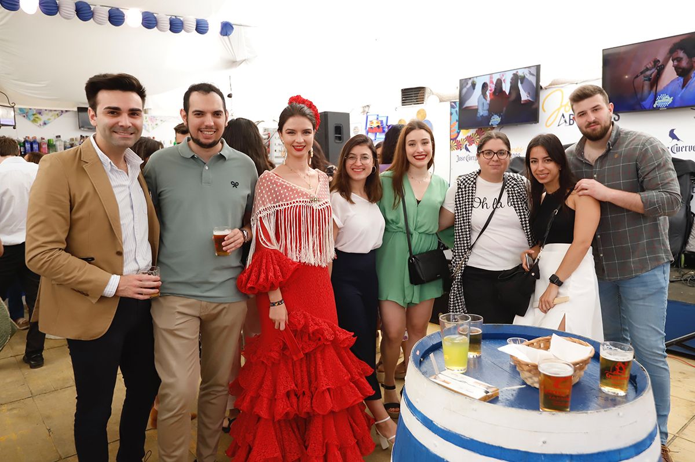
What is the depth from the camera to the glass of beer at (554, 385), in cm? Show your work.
Edges: (555, 359), (555, 411)
Real span across the line of sight ≈ 12.3 cm
Span in pixels = 411 − 359 = 52 px
Focal length ≈ 460 px
Distance from the camera = focal length × real span / span in pixels = 460 × 12.3 / 52 = 108.8 cm
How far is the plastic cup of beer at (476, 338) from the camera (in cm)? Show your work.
Edges: (475, 314), (475, 357)
Real span across the line of sight ≈ 13.9 cm
Span in pixels = 357 − 314 = 43 px
Distance from the camera = focal length × real span / span in pixels = 460 × 13.9 / 43 = 148.7 cm
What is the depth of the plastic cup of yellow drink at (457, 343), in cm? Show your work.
Edges: (454, 312), (454, 371)
Real span across the line of sight ≈ 17.6 cm
Span in pixels = 371 − 312 = 59 px
Distance from the camera = focal length × real span / span in pixels = 460 × 17.6 / 59 = 137.2 cm
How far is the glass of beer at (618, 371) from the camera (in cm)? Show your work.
Edges: (618, 342), (611, 394)
Real span across the line of sight ≈ 13.8 cm
Span in pixels = √((618 − 611)² + (394 − 342)²) = 52 px
Distance from the camera = focal length × real span / span in pixels = 460 × 13.8 / 52 = 122.1 cm
